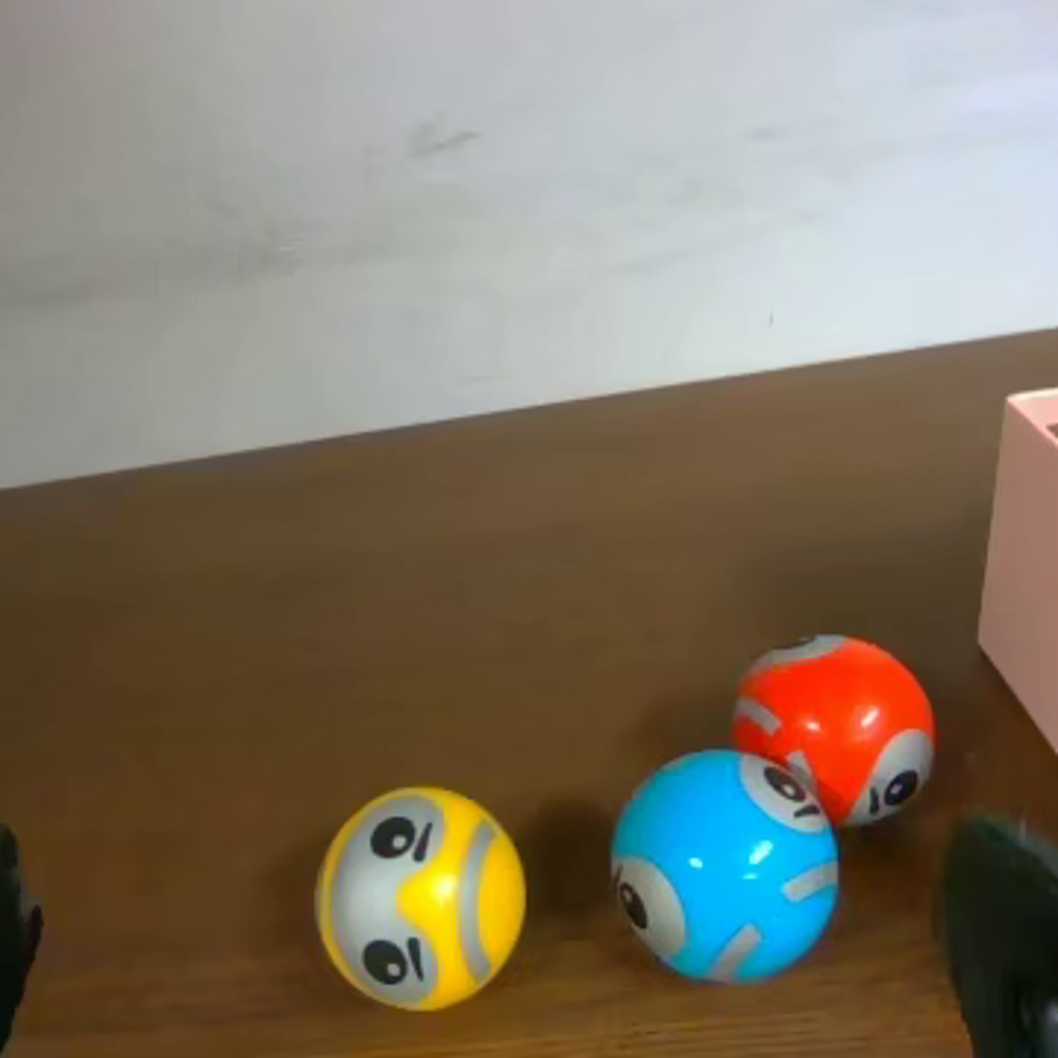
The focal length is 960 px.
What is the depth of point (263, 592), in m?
0.48
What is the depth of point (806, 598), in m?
0.40
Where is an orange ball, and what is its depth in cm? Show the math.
Pixel: (833, 715)
Opposite edges: (761, 660), (923, 786)
Size in the image = √((923 - 761)² + (786 - 660)²) = 205 px
Actual size ≈ 5.8 cm
Depth = focal length × actual size / size in the image = 960 × 5.8 / 205 = 27.2 cm
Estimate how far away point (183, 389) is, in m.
0.63
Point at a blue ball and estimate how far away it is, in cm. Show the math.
Pixel: (721, 862)
Opposite edges: (724, 750), (724, 980)
Size in the image = 980 - 750 = 230 px
Actual size ≈ 5.7 cm
Depth = focal length × actual size / size in the image = 960 × 5.7 / 230 = 23.8 cm
